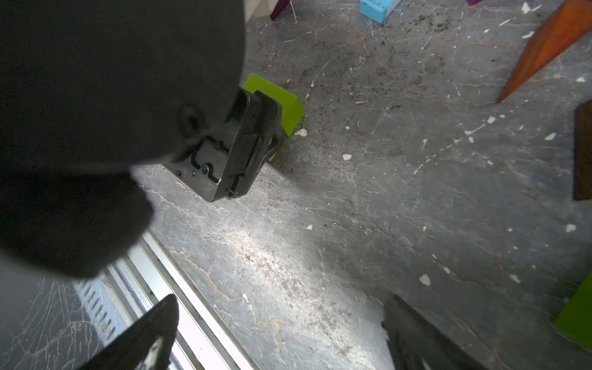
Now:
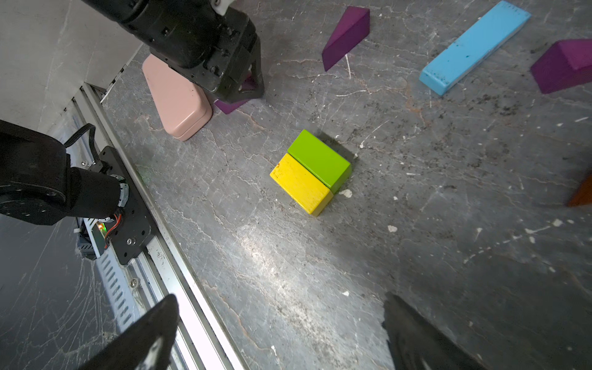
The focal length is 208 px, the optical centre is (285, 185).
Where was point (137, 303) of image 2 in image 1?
[104, 285]
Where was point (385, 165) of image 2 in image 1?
[336, 98]
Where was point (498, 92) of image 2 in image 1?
[431, 11]
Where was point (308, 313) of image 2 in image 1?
[275, 254]
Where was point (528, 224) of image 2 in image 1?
[466, 127]
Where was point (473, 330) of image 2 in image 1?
[426, 234]
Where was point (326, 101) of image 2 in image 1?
[275, 49]
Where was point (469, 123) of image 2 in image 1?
[408, 45]
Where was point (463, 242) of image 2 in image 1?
[411, 155]
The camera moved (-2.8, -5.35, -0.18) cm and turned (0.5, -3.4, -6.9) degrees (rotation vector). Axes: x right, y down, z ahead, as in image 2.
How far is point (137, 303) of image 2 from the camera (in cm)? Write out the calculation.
In image 1: (104, 285)
Lens distortion: small, but non-square pixels can throw off triangulation
Depth ≈ 27.2 cm
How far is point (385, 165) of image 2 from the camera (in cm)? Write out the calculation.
In image 1: (336, 98)
Lens distortion: small, but non-square pixels can throw off triangulation
Depth ≈ 20.9 cm
